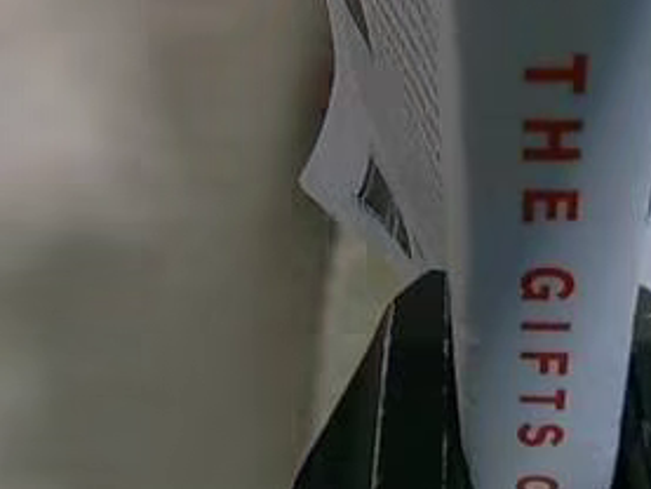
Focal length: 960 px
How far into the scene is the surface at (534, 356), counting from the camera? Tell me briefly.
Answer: 2.6 inches or so.
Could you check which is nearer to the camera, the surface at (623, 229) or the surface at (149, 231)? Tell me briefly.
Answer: The surface at (623, 229) is closer.
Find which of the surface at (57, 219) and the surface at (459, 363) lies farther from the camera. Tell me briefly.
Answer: The surface at (57, 219) is farther.
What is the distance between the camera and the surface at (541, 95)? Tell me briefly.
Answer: Its depth is about 2.2 inches.
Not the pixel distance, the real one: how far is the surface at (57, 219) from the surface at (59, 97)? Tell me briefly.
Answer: approx 1.6 inches
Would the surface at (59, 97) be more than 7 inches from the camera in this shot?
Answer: Yes
